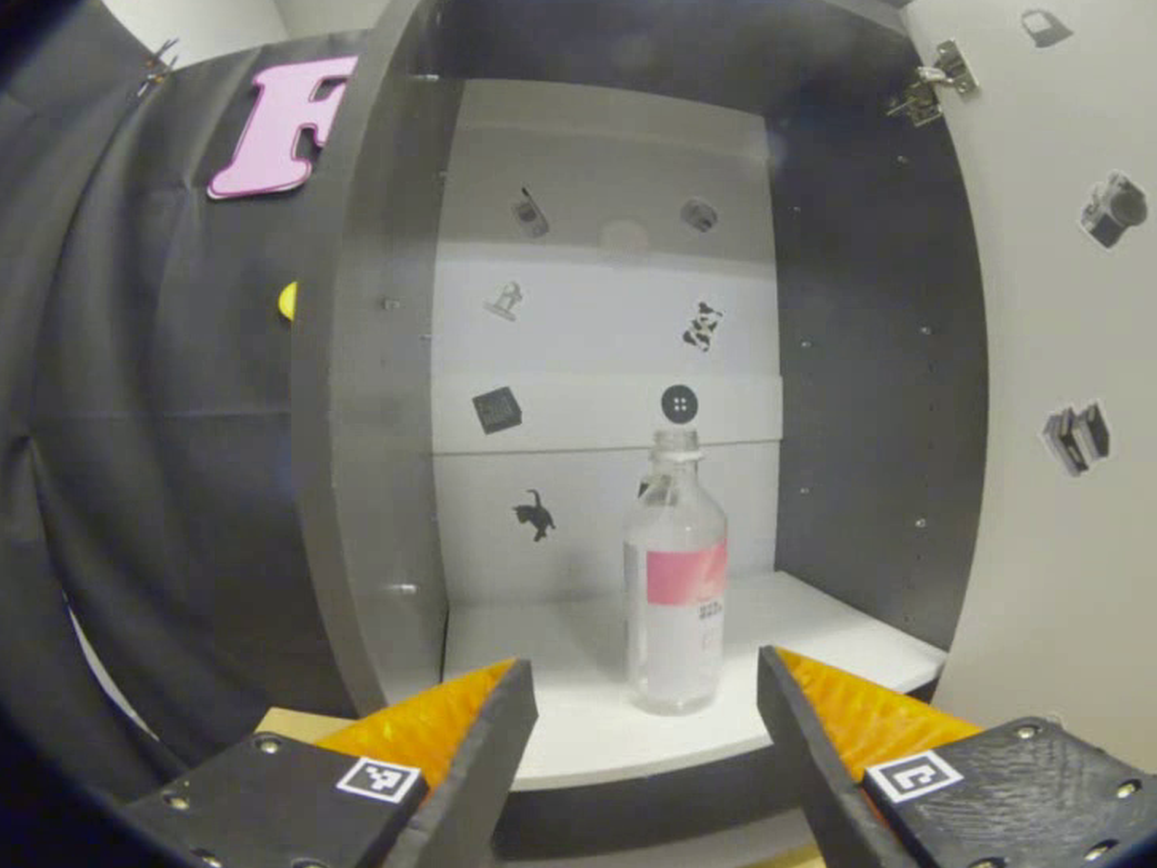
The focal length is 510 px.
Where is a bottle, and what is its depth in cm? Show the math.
Location: (680, 520)
Edge pixels: (624, 570), (726, 570)
Apparent size = 726 − 624 = 102 px
True size ≈ 5.9 cm
Depth = focal length × true size ÷ apparent size = 510 × 5.9 ÷ 102 = 29.5 cm
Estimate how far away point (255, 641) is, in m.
0.499
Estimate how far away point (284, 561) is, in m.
0.530
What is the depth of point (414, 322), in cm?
33.7
